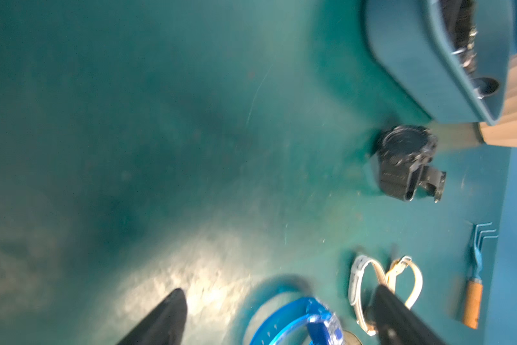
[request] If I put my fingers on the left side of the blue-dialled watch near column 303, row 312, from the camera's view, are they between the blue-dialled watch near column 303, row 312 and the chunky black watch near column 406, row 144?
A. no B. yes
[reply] A
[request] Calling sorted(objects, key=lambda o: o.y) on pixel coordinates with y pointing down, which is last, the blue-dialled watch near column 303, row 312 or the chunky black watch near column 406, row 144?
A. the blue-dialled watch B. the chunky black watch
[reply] A
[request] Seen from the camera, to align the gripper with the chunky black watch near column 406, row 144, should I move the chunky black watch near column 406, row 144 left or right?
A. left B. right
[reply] A
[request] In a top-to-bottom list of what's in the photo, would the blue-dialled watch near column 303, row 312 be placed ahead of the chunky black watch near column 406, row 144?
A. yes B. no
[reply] B
